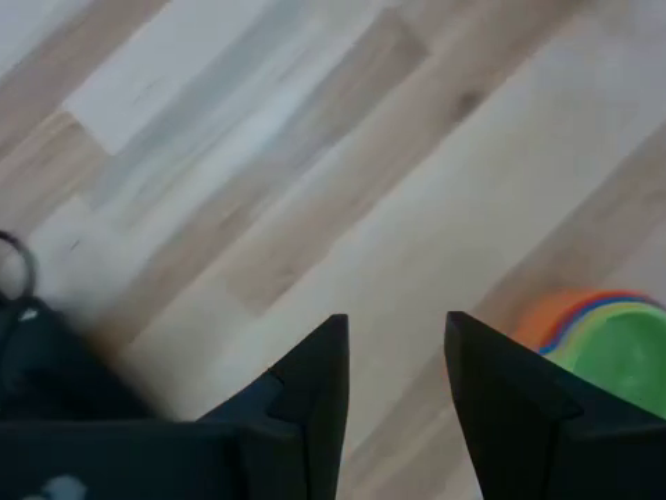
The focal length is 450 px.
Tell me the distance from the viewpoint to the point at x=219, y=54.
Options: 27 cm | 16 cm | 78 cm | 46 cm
27 cm
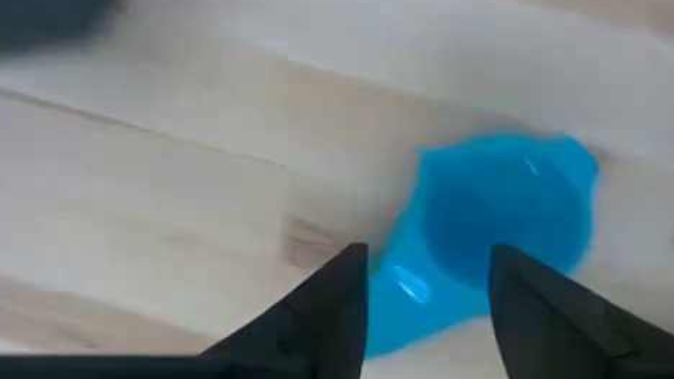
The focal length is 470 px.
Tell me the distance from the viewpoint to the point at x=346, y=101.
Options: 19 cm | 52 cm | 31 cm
19 cm
